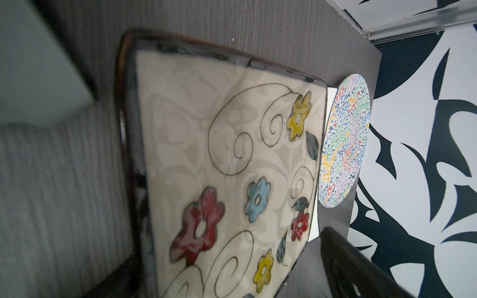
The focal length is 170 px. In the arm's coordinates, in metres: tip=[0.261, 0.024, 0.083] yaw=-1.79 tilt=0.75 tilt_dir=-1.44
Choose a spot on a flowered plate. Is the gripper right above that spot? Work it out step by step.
Flowered plate: at (222, 116)
Where the gripper would land: (211, 210)
Gap right in the picture: about 0.012 m
Gap up in the picture: about 0.061 m
Picture right, in the arm's axes = (cos(yaw), sin(yaw)) = (cos(-1.79), sin(-1.79)) = (-0.217, -0.976)
Picture up, in the arm's axes = (-sin(yaw), cos(yaw)) = (0.976, -0.217)
Move = gap right * picture right + gap up * picture up = 0.012 * (-0.217, -0.976) + 0.061 * (0.976, -0.217) = (0.057, -0.025) m
New position = tip + move = (0.261, 0.024) + (0.057, -0.025) = (0.318, -0.001) m
Length of the move = sqrt(0.057^2 + (-0.025)^2) = 0.062 m
Lined up (within 0.02 m)? 0.062 >= 0.02, so no
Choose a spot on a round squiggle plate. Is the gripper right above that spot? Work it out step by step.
Round squiggle plate: at (350, 114)
Where the gripper would land: (211, 210)
Gap right in the picture: about 0.339 m
Gap up in the picture: about 0.046 m
Picture right, in the arm's axes = (cos(yaw), sin(yaw)) = (cos(-1.79), sin(-1.79)) = (-0.217, -0.976)
Picture up, in the arm's axes = (-sin(yaw), cos(yaw)) = (0.976, -0.217)
Move = gap right * picture right + gap up * picture up = 0.339 * (-0.217, -0.976) + 0.046 * (0.976, -0.217) = (-0.029, -0.341) m
New position = tip + move = (0.261, 0.024) + (-0.029, -0.341) = (0.232, -0.317) m
Length of the move = sqrt((-0.029)^2 + (-0.341)^2) = 0.342 m
Lined up (within 0.02 m)? 0.342 >= 0.02, so no
